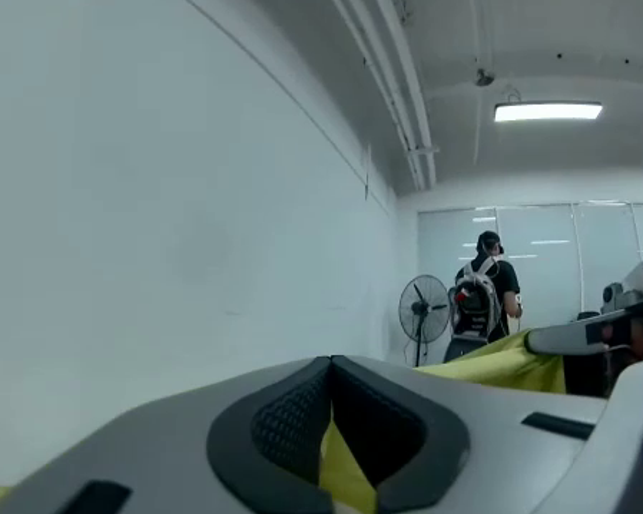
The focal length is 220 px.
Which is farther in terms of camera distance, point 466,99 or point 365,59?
point 466,99

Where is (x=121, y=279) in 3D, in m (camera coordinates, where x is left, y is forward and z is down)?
(0.476, 0.406, 0.056)

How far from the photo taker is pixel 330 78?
1359 mm

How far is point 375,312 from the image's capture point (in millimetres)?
1960

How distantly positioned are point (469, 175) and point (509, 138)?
2.791 feet

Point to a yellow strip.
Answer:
(344,478)

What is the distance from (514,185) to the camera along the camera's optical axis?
2129 mm

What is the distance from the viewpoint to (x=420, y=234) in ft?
8.849

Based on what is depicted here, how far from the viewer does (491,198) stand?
89.69 inches

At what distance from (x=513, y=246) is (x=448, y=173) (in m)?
1.271

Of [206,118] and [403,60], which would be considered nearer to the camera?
[206,118]

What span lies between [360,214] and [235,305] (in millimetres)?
1279

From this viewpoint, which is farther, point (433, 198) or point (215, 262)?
point (433, 198)

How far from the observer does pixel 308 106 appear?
3.608 feet

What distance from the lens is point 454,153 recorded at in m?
2.576

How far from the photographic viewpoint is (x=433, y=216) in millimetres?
2648

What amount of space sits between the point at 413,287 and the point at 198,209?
2.179 metres

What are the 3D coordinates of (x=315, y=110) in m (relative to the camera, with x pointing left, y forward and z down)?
(0.036, 1.171, -0.894)
